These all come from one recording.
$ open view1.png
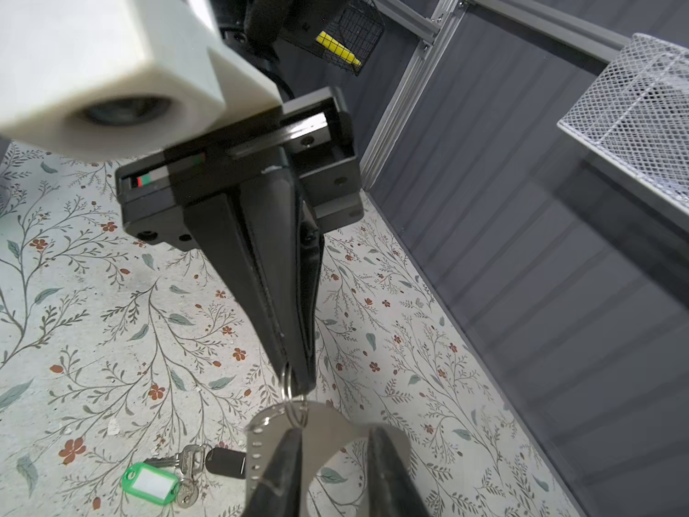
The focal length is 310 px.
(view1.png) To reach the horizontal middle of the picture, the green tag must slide right.
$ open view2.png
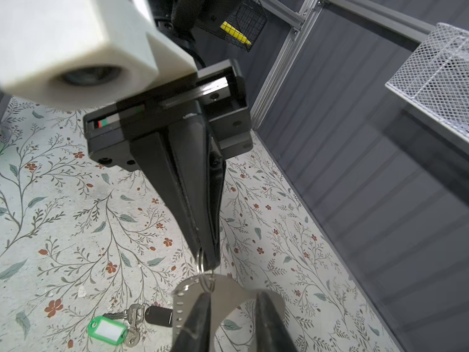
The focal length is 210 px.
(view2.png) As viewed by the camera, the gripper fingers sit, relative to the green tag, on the right.
